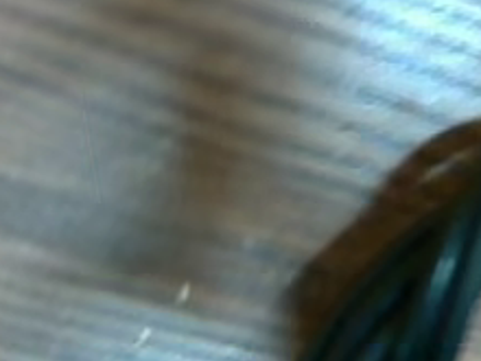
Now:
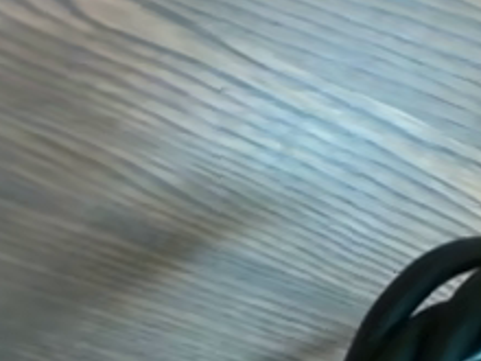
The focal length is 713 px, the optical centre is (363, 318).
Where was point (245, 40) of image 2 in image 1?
out of view
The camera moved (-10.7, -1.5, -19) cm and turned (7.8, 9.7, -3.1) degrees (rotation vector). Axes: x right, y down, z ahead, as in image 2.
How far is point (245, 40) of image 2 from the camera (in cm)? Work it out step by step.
Match in image 1: out of view, so can't triangulate
Estimated depth ~ 25.4 cm
